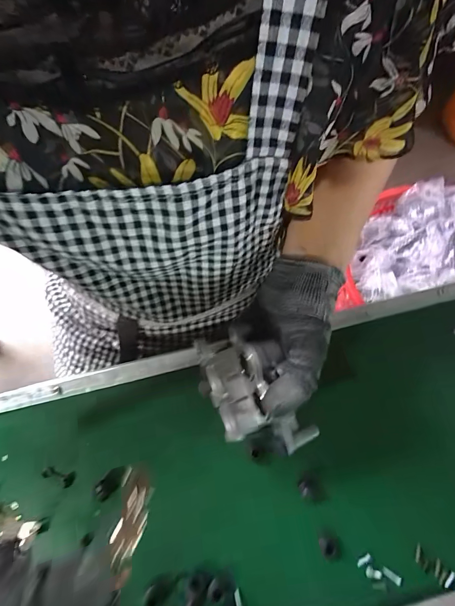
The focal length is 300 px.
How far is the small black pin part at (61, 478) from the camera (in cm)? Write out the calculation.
Edges: (41, 473), (74, 481)
Actual span ≈ 3.3 cm
Span in the image = sqrt((74 - 41)^2 + (481 - 473)^2) = 34 px
Depth = focal length * actual span / span in the image = 300 * 3.3 / 34 = 29.1 cm
